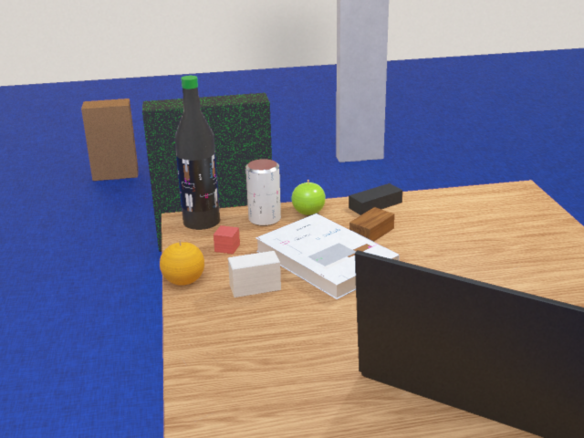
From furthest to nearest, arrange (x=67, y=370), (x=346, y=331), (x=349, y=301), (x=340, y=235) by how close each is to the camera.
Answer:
(x=67, y=370), (x=340, y=235), (x=349, y=301), (x=346, y=331)

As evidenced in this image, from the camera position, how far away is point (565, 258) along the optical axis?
4.435 ft

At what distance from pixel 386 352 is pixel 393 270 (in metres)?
0.143

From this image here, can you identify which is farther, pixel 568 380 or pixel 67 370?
pixel 67 370

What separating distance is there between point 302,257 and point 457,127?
3484mm

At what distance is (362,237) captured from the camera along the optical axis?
1.379m

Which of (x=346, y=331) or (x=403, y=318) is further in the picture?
(x=346, y=331)

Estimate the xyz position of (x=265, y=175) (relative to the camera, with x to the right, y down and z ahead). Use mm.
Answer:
(-51, -84, 1440)

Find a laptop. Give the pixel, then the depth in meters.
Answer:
(472,345), 0.930 meters

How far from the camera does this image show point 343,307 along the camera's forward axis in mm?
1227

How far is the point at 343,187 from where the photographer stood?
3824 mm

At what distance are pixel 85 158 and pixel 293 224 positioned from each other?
3.095m

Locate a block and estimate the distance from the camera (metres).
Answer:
(255, 274), 1.248 metres

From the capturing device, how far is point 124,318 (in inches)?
110.17

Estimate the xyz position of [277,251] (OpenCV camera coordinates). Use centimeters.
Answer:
(-2.6, 5.9, 134.7)

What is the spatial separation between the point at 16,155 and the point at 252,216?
3247 mm

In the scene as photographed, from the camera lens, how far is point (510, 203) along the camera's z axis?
5.119ft

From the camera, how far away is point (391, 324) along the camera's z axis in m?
0.983

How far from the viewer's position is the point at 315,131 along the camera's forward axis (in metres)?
4.576
